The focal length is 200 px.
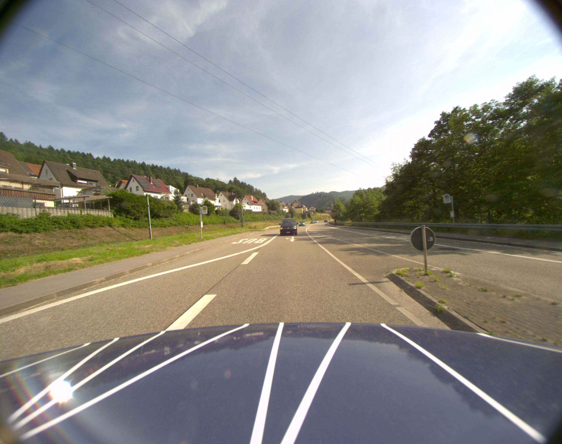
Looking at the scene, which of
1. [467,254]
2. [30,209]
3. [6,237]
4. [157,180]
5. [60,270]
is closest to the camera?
[60,270]

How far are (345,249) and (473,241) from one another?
858 centimetres

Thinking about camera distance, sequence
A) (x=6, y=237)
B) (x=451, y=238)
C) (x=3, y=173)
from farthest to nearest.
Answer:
(x=3, y=173) → (x=6, y=237) → (x=451, y=238)

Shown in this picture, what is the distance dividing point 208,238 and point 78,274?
12.1 metres

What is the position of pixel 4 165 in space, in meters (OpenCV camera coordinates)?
(-41.72, -8.81, 29.68)

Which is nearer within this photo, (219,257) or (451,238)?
(219,257)

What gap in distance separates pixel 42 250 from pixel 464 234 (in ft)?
127

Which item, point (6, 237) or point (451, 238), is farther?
point (6, 237)

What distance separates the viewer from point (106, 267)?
7942 millimetres

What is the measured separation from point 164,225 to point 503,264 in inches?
1821

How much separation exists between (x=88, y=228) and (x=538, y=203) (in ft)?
145

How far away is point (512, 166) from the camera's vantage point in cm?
1279

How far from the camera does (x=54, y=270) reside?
6.65 m

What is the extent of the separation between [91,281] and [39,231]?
88.2ft

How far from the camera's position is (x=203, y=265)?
8195mm

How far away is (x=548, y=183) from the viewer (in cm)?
1020

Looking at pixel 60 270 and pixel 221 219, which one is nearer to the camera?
pixel 60 270

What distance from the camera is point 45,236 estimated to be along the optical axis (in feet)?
72.9

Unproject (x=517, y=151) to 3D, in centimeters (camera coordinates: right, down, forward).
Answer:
(1547, -474, 1297)

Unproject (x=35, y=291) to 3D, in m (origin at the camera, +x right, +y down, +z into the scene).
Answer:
(-6.46, 1.76, 5.16)

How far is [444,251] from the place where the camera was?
9.56m

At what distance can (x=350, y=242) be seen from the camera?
560 inches

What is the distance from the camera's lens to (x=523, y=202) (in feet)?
36.8
